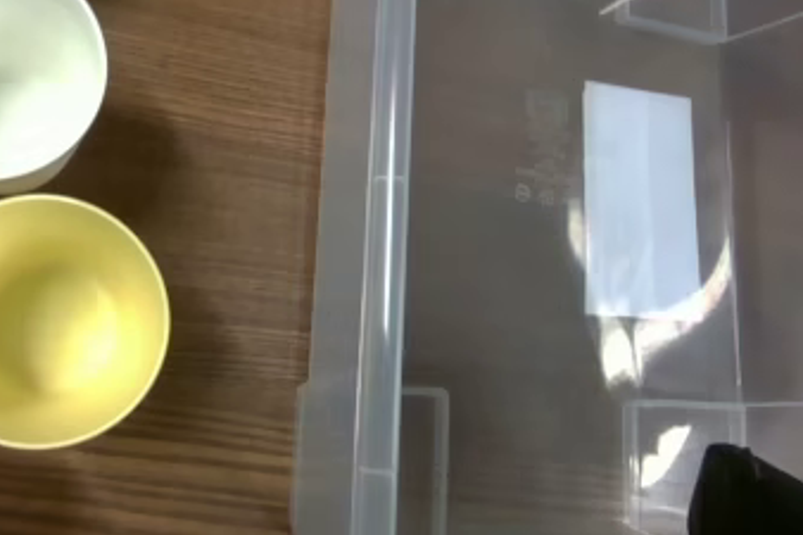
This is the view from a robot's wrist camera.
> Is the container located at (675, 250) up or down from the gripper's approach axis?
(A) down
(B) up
A
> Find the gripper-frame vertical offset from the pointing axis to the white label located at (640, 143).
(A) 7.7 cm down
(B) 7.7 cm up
A
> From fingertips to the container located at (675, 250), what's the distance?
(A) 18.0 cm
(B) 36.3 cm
B
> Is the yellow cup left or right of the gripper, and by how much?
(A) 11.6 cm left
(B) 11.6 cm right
A
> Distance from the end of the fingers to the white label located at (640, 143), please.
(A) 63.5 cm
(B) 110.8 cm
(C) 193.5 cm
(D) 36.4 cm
D
